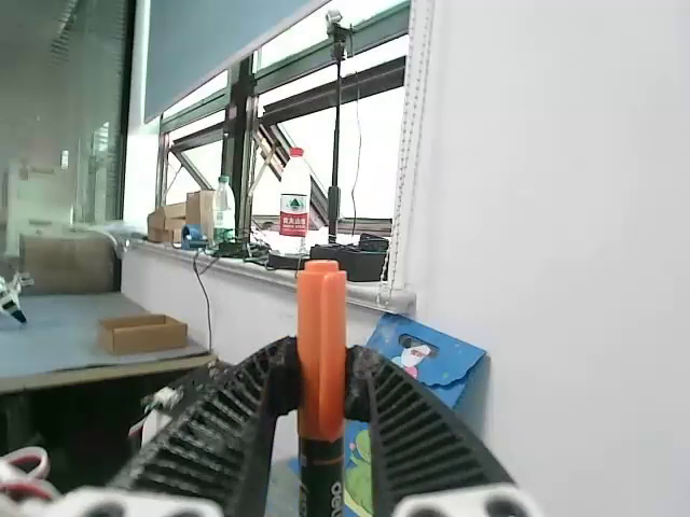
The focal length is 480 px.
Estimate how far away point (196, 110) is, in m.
2.335
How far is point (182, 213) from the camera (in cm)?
186.5
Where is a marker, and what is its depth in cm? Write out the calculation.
Position in the image: (321, 282)
Endpoints: (302, 388), (343, 388)
Size in the image = 343 - 302 = 41 px
Physical size ~ 1.1 cm
Depth = focal length * physical size / size in the image = 480 * 1.1 / 41 = 12.9 cm
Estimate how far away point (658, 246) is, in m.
0.465
